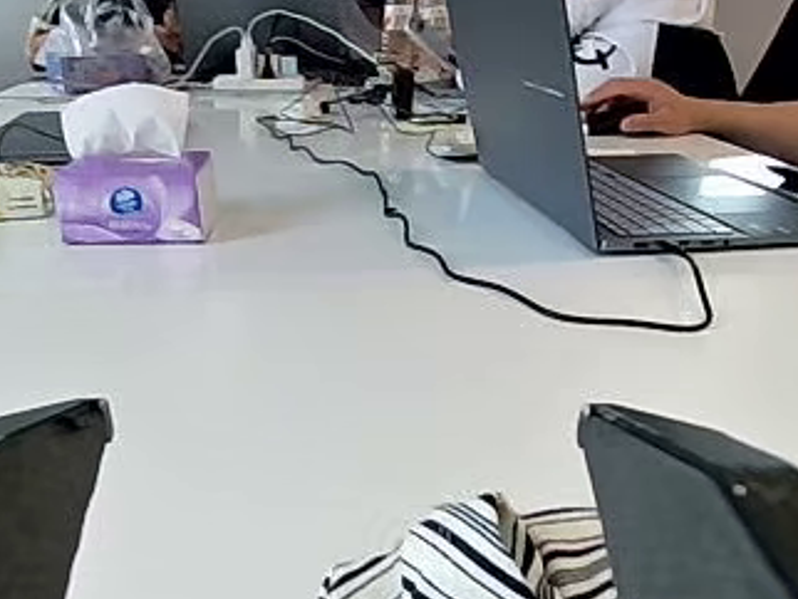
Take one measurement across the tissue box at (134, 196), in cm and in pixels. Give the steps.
Physical size ≈ 6.9 cm
Endpoints: (133, 157), (137, 243)
Size in the image = sqrt((137 - 133)^2 + (243 - 157)^2) = 86 px
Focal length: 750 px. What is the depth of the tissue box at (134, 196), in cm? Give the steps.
Distance from the camera = focal length * physical size / size in the image = 750 * 6.9 / 86 = 60.2 cm
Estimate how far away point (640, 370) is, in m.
0.432
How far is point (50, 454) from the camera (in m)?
0.084
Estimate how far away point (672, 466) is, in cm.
7.5
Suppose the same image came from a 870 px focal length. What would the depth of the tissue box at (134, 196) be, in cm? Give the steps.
Distance from the camera = focal length * physical size / size in the image = 870 * 6.9 / 86 = 69.8 cm
